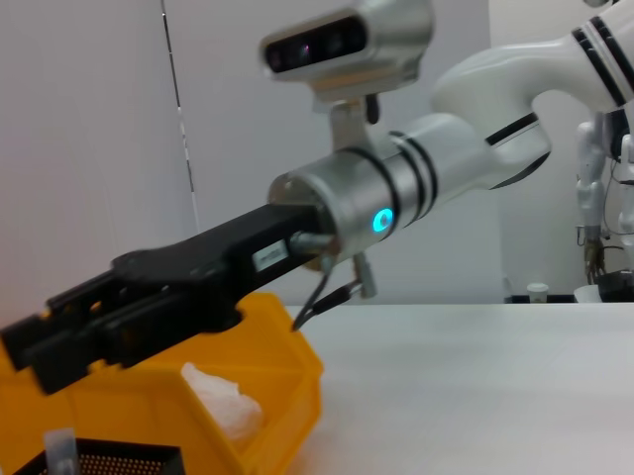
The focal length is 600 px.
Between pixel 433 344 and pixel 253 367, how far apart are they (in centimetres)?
23.3

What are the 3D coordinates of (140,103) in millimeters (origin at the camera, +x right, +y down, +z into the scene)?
(-203, -164, 724)

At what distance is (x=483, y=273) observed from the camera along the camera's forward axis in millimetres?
746

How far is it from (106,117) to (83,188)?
9.3 centimetres

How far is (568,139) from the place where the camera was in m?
2.192

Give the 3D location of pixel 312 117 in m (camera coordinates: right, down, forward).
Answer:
(0.003, -0.155, 0.760)

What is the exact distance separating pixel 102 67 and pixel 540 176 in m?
1.916

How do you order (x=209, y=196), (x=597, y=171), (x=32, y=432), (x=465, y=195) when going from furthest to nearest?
(x=597, y=171), (x=209, y=196), (x=465, y=195), (x=32, y=432)

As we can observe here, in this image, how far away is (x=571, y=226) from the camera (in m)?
2.243

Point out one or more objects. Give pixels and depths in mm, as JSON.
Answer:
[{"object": "paper ball", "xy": [224, 395], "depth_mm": 447}]

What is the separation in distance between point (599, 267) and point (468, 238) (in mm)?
1596

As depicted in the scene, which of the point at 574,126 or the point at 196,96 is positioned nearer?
the point at 196,96

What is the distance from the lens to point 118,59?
0.690 metres

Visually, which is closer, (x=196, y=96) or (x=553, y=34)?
(x=196, y=96)

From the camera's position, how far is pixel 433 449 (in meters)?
0.447

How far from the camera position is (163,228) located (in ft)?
2.479

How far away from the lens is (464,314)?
2.322 ft

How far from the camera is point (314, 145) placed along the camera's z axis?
0.768m
